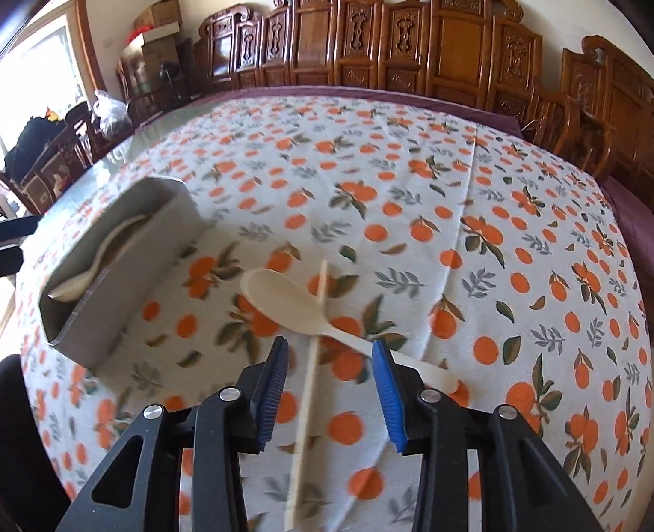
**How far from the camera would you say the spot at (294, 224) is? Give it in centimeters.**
I'd say 25 centimeters.

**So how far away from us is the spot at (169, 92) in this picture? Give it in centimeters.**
Maybe 130 centimeters.

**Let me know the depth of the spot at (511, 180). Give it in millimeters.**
I'd say 281 millimeters.

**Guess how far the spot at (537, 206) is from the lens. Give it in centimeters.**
Maybe 25 centimeters.

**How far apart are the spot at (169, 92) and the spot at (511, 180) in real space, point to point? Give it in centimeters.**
I'd say 202 centimeters.

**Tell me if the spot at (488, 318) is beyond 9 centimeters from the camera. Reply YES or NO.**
YES

